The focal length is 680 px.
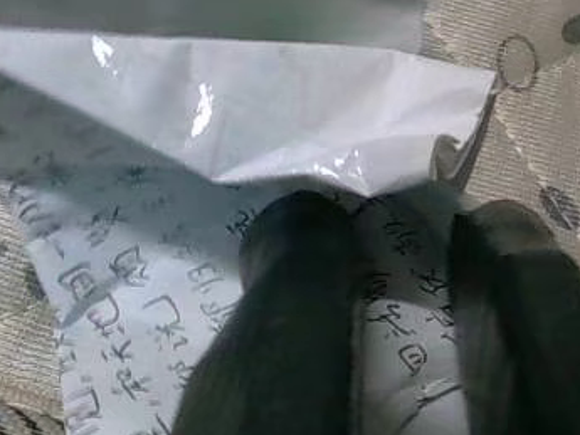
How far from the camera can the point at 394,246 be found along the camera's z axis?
0.106m

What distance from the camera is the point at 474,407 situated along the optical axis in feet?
0.285

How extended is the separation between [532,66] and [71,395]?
0.085 meters

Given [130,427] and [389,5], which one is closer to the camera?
[130,427]

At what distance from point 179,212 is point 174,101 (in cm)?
1.9

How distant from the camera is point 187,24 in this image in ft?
0.311

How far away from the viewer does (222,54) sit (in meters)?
0.088

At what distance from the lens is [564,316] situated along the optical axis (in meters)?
0.075

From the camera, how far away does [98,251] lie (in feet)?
0.336

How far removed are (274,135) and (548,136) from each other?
0.145 ft

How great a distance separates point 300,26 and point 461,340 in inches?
2.14

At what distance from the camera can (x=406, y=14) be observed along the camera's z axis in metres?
0.111

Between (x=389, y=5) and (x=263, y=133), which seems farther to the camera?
(x=389, y=5)

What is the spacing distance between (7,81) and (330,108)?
0.134 ft

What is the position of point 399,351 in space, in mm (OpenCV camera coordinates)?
(16, 19, 97)

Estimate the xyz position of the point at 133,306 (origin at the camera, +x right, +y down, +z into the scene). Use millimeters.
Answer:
(-22, 12, 98)

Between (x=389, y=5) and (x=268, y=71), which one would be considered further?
(x=389, y=5)

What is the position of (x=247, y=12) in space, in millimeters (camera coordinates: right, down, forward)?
(-6, -31, 103)

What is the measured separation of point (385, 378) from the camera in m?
0.095

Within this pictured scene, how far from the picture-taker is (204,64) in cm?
8.7
